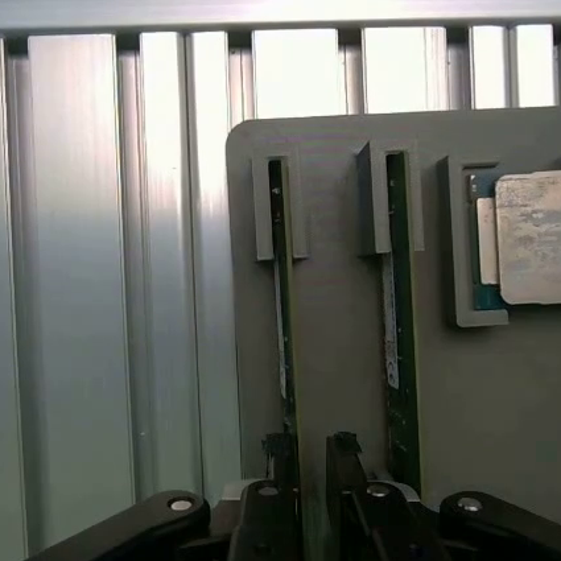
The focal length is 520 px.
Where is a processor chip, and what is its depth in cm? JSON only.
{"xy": [553, 235], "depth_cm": 16.9}
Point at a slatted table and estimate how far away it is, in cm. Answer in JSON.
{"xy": [60, 287], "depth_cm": 18.9}
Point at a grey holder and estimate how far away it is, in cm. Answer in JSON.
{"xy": [335, 287], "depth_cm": 18.1}
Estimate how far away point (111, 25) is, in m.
0.188
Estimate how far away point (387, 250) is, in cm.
16.4
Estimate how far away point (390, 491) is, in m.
0.106
